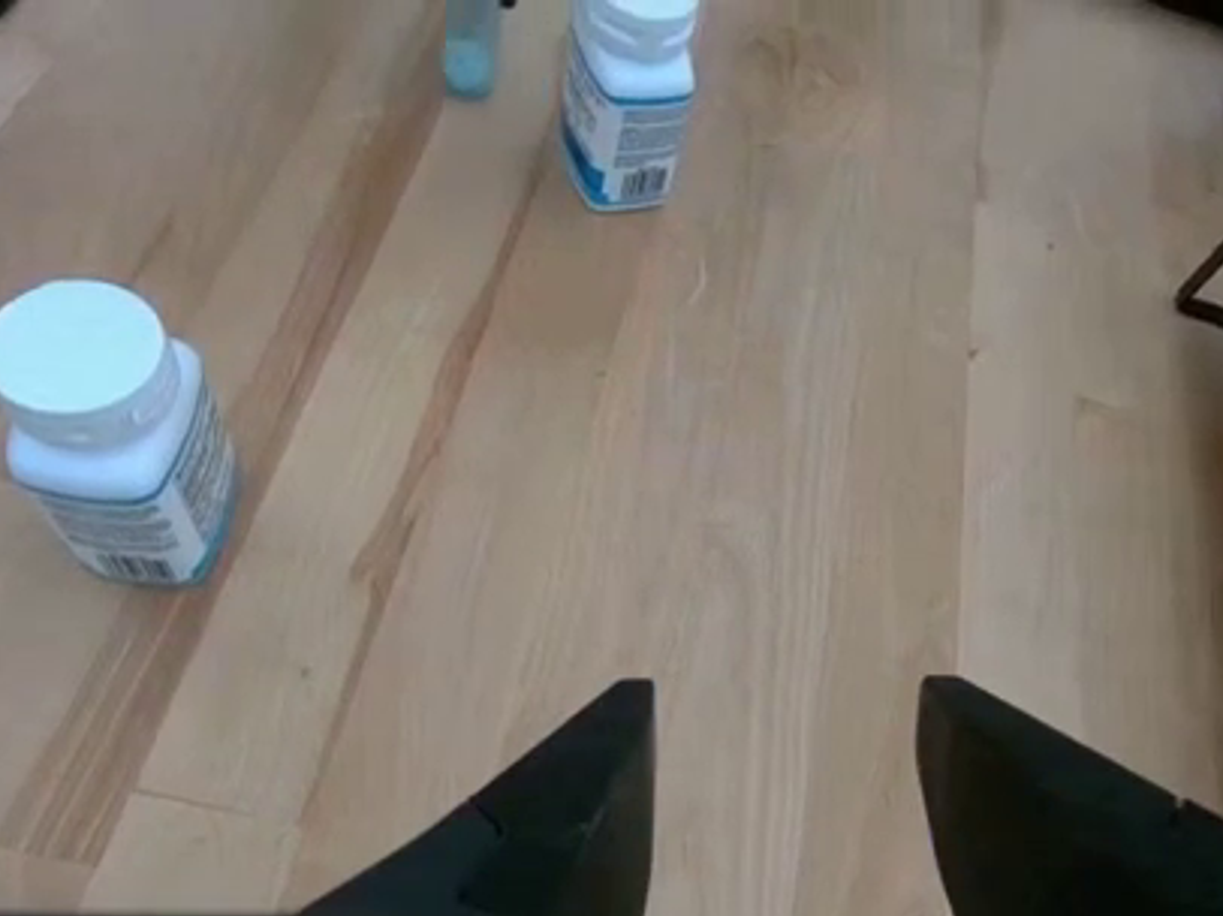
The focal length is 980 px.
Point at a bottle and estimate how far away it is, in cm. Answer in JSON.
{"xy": [121, 462], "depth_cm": 23.6}
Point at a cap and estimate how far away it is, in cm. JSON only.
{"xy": [73, 348], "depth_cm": 22.6}
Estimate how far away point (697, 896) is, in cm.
28.1
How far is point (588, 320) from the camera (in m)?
0.36
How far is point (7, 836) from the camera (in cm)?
25.0
